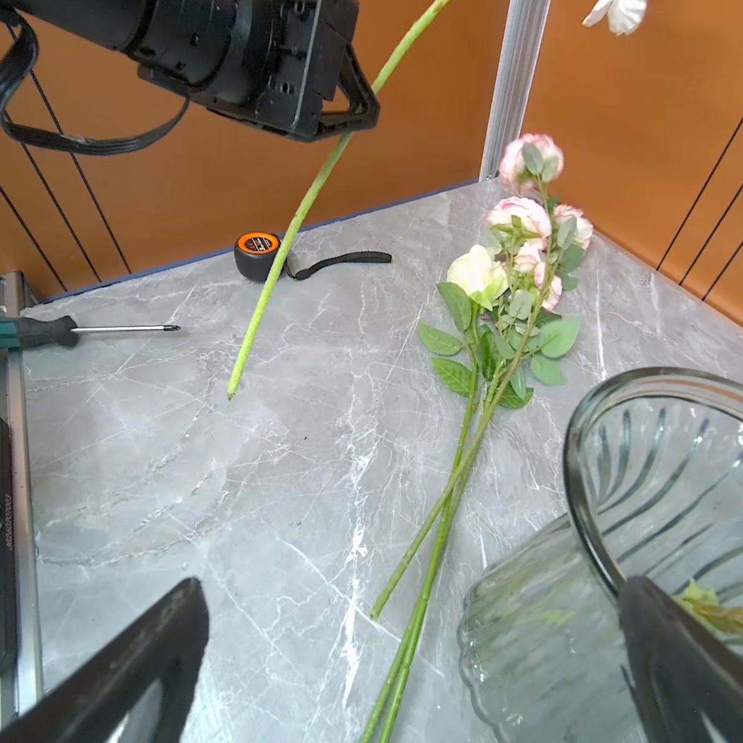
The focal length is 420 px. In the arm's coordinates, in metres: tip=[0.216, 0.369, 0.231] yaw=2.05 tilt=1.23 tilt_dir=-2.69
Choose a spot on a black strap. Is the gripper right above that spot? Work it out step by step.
Black strap: pixel (25, 60)
Going straight down, the gripper lands at: (386, 715)
Gap right in the image ≈ -0.150 m
Gap up in the image ≈ 0.162 m
Image right, in the arm's axes = (cos(yaw), sin(yaw)) = (cos(2.05), sin(2.05)) = (-0.461, 0.887)
Image up, in the arm's axes = (-sin(yaw), cos(yaw)) = (-0.887, -0.461)
Move = gap right × image right + gap up × image up = -0.150 × (-0.461, 0.887) + 0.162 × (-0.887, -0.461) = (-0.075, -0.208) m
Goal = tip + move = (0.216, 0.369) + (-0.075, -0.208) = (0.141, 0.161) m
Distance to move = √((-0.075)² + (-0.208)²) = 0.221 m
Lined up (within 0.02 m)? 0.221 ≥ 0.02, so no
